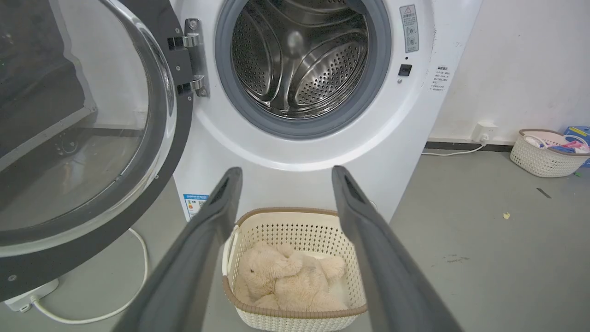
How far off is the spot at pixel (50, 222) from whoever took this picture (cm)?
About 25.8 cm
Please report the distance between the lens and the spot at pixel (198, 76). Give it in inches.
About 17.2 in
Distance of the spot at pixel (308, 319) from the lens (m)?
About 0.379 m
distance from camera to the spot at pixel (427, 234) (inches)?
About 28.0 in
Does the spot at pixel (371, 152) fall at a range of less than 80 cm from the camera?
Yes
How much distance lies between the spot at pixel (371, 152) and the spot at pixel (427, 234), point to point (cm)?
About 39.9 cm
